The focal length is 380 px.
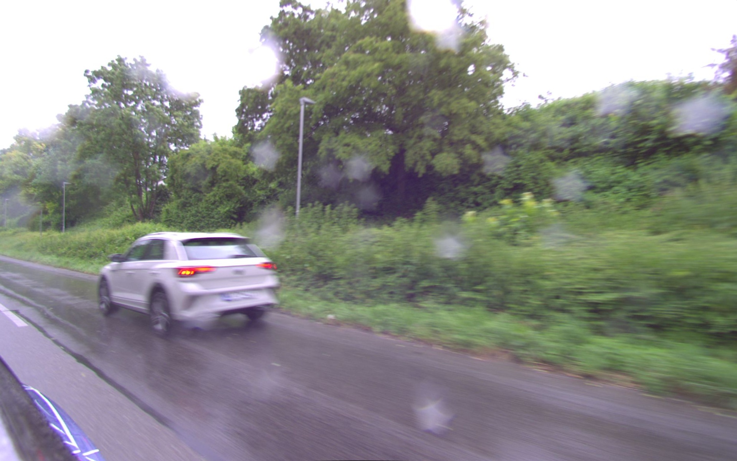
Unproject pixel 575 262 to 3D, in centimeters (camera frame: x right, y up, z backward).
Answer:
(303, -46, -547)

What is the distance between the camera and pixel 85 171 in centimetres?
3222

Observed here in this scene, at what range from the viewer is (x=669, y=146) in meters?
11.2

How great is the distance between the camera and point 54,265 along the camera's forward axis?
1980 centimetres

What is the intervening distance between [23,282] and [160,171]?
77.1 ft

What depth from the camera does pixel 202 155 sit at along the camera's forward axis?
82.2 ft

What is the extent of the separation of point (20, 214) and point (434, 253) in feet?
261

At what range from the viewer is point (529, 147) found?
541 inches

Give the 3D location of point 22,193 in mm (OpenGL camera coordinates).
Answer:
(-53077, 5480, -59665)

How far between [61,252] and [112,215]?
27.0m

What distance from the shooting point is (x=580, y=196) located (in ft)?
39.0

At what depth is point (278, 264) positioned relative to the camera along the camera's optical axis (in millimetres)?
4951

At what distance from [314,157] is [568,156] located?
387 inches

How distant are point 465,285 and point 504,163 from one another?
9.16m

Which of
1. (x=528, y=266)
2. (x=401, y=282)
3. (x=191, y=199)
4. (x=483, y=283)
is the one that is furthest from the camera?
(x=191, y=199)

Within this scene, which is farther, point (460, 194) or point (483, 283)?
point (460, 194)

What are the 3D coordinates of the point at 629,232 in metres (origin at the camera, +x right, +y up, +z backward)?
(4.37, -0.05, -6.27)

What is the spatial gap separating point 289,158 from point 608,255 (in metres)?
12.9

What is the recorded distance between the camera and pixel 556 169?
42.1ft

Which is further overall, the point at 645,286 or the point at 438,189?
the point at 438,189

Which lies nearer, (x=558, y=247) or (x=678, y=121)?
(x=558, y=247)

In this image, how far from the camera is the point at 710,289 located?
13.8 ft

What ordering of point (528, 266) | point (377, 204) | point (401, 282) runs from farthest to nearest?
point (377, 204), point (401, 282), point (528, 266)
